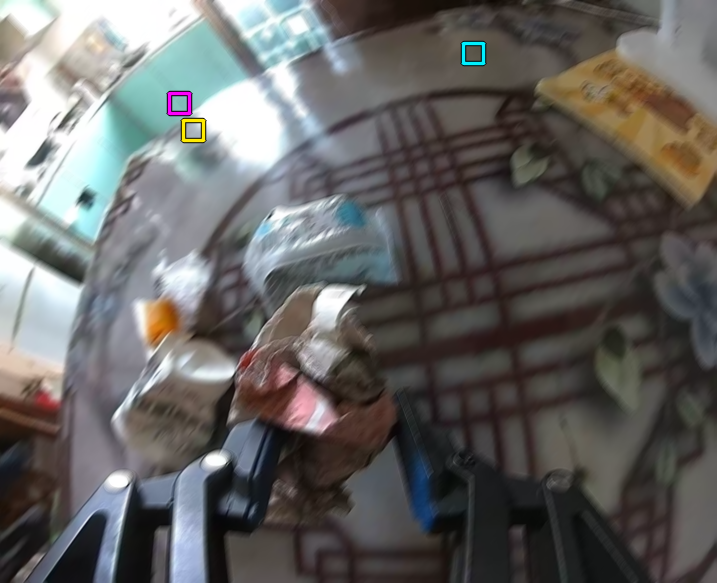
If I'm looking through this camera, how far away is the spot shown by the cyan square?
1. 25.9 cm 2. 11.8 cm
1
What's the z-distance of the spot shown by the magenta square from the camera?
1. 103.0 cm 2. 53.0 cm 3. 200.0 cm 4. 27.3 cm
3
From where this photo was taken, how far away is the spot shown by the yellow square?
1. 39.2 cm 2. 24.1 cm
1
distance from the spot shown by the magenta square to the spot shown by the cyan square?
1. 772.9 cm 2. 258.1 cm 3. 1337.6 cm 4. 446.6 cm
2
